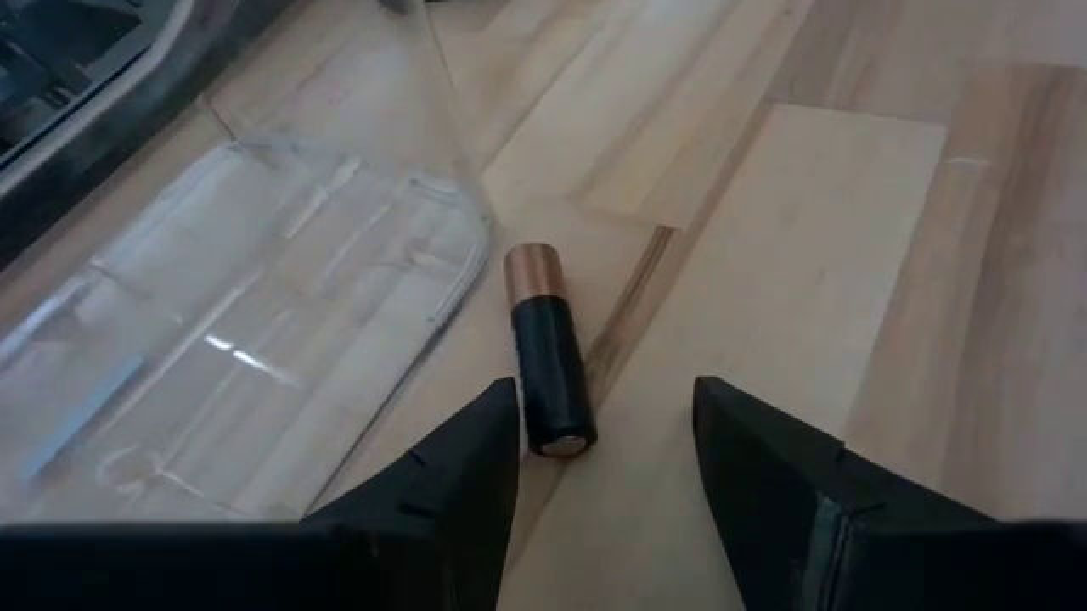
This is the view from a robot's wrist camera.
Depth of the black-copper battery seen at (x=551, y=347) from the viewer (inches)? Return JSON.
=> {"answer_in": 4.6}
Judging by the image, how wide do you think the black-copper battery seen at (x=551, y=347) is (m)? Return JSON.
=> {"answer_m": 0.013}
